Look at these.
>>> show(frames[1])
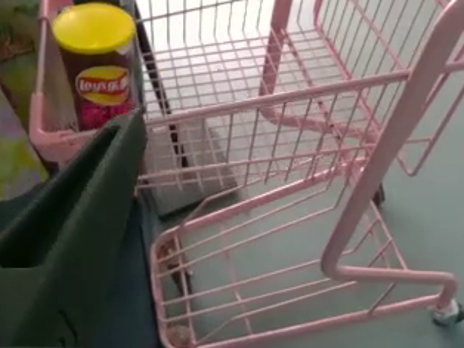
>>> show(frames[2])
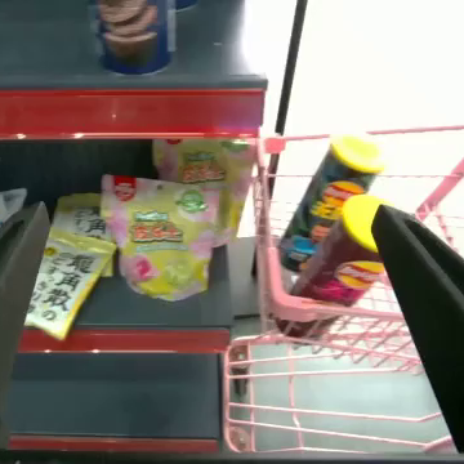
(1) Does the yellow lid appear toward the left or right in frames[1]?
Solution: left
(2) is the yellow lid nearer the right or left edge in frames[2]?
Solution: right
